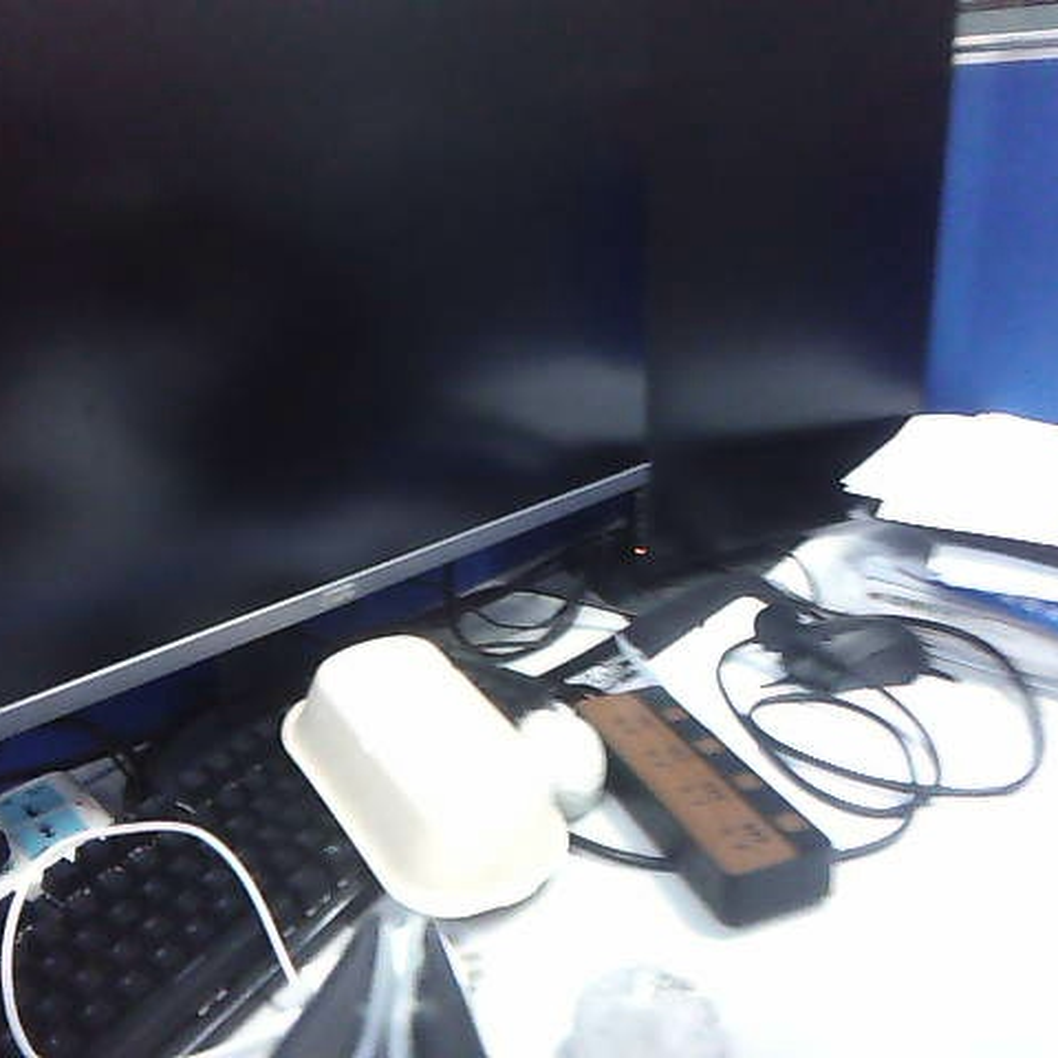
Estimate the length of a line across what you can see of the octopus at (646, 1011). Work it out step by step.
Real size ≈ 6.0 cm
Edge pixels: (576, 1011), (717, 1011)
Size in the image = 717 - 576 = 141 px
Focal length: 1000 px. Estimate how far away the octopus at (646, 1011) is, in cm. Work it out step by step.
Distance from the camera = focal length × real size / size in the image = 1000 × 6.0 / 141 = 42.6 cm
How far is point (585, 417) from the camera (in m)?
0.737
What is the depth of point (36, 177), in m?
0.436
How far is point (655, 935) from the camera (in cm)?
52.6
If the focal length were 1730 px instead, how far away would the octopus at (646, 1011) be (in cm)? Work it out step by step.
Distance from the camera = focal length × real size / size in the image = 1730 × 6.0 / 141 = 73.6 cm
